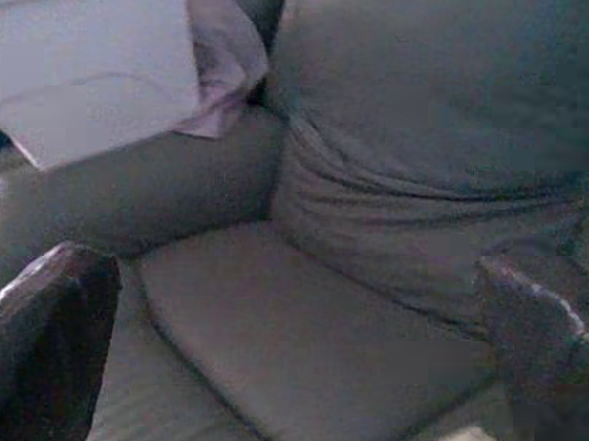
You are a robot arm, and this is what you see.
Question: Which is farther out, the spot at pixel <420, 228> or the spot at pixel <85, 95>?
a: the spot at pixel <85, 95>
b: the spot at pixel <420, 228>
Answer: a: the spot at pixel <85, 95>

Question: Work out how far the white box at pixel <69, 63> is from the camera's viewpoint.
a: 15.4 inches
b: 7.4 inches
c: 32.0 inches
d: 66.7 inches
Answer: c: 32.0 inches

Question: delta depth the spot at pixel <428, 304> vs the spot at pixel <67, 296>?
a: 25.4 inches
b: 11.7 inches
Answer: a: 25.4 inches

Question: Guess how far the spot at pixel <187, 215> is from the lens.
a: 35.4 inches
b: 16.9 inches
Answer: a: 35.4 inches

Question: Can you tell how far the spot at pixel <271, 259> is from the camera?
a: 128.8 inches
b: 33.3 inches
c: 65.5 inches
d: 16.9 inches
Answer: b: 33.3 inches

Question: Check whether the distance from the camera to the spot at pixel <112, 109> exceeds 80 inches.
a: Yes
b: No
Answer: b: No

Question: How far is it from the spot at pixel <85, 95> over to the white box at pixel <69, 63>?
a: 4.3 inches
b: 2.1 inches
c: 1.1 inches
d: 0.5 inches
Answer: b: 2.1 inches

